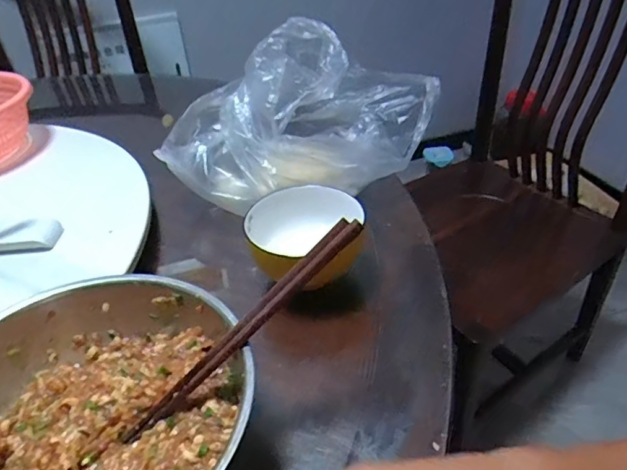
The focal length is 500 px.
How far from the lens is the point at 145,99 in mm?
1421

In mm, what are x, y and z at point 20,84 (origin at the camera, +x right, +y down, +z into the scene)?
(-420, -216, 710)

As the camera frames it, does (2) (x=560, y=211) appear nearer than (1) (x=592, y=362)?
Yes

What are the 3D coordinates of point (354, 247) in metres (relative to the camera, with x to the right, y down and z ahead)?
(0.042, 0.013, 0.512)

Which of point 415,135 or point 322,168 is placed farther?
point 415,135

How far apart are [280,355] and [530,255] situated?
95.4 centimetres

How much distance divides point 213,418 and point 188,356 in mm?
60

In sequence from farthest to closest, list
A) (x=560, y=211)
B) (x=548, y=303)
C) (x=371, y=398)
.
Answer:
1. (x=548, y=303)
2. (x=560, y=211)
3. (x=371, y=398)

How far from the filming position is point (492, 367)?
1203mm

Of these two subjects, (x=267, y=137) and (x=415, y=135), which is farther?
(x=415, y=135)

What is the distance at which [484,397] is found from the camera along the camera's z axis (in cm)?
120.5

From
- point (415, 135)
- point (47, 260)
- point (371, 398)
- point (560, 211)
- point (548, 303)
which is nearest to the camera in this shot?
point (371, 398)

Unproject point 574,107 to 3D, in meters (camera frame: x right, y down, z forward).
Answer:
(0.922, -0.452, 1.755)

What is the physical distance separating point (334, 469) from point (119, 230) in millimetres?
338

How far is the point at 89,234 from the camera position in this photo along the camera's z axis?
53.9 cm

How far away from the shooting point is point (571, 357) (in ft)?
4.24

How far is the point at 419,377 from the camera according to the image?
1.331ft

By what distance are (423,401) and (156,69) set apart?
149.8 cm

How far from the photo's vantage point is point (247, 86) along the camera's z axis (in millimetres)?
547

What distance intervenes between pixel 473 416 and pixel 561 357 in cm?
28.5

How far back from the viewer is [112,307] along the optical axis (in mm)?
401

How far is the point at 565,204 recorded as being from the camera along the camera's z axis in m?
1.13

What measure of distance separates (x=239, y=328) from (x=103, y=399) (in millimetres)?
119
